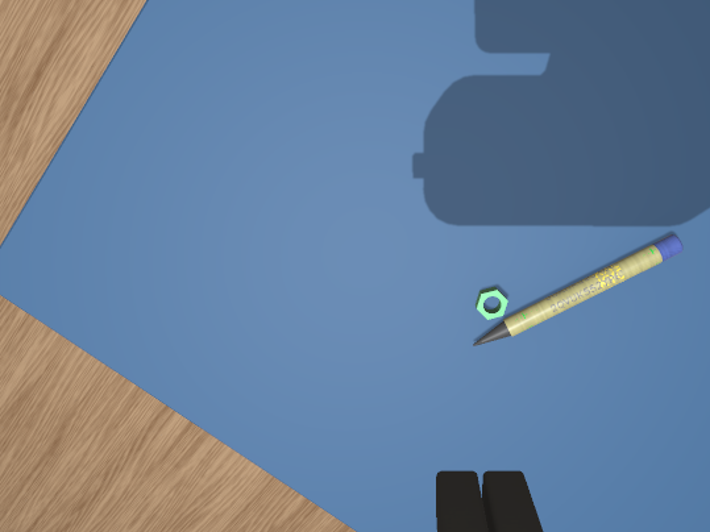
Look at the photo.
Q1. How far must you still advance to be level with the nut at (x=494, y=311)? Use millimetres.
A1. Approximately 191 millimetres.

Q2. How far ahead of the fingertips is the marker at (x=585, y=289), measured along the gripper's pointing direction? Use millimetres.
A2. Approximately 185 millimetres.

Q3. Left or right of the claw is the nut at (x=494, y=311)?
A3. Right.

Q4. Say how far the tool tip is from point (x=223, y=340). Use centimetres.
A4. Approximately 23.9 centimetres.

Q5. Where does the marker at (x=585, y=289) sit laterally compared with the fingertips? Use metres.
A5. 0.082 metres right.

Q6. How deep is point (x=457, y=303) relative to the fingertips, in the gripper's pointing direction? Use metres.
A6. Approximately 0.197 metres.

